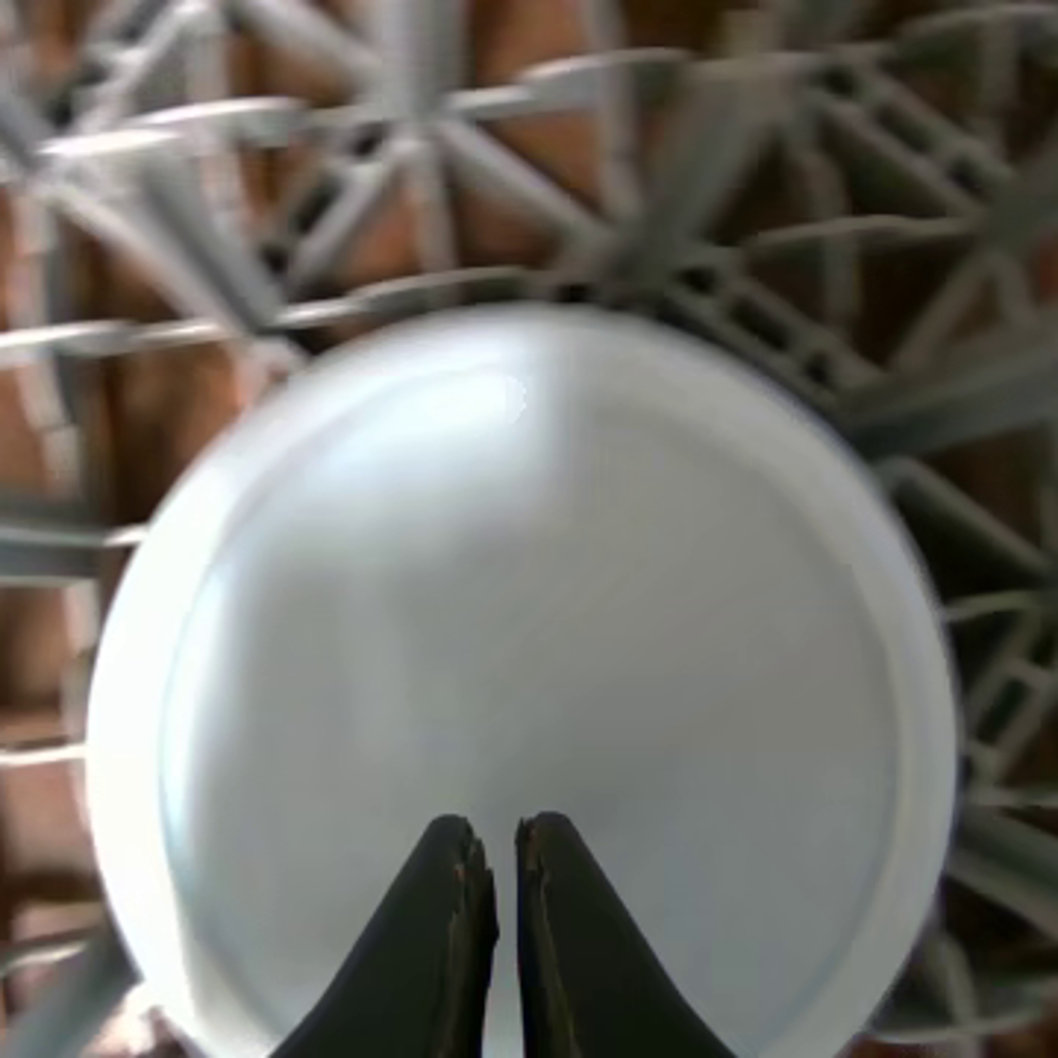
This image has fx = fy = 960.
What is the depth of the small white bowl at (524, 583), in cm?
10.6
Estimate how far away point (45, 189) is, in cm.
18.5
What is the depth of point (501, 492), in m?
0.104
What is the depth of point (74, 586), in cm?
18.6
